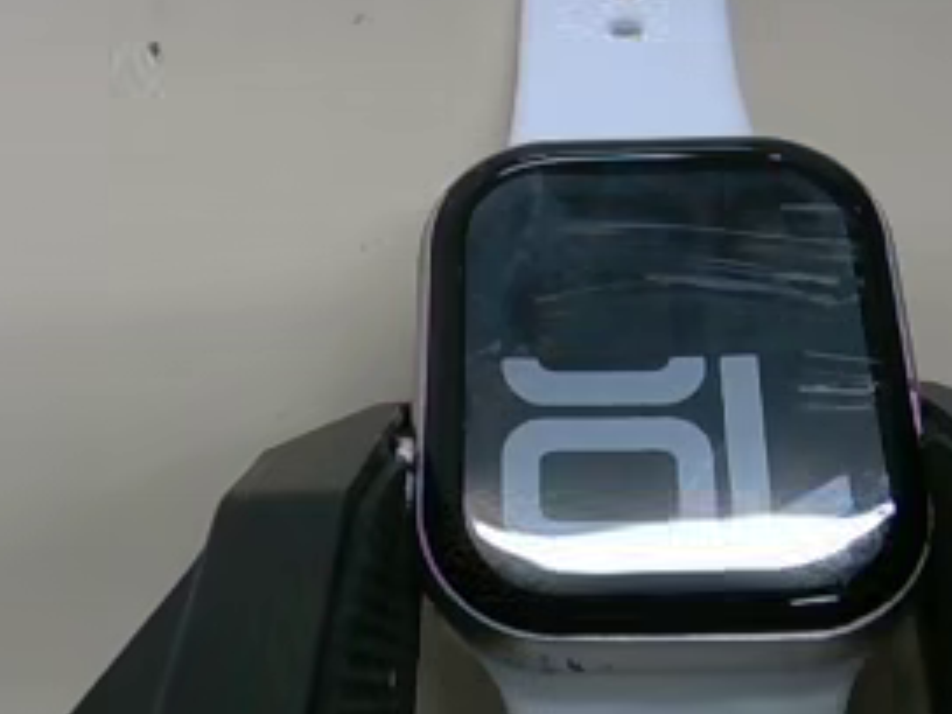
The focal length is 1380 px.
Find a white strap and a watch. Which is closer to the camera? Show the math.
White strap: pixel (621, 26), depth ≈ 12.5 cm
Watch: pixel (670, 418), depth ≈ 8.9 cm
Depths: 8.9 < 12.5
Closer: watch
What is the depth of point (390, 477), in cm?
8.8
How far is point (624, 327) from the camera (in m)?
0.09
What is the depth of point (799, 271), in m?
0.09
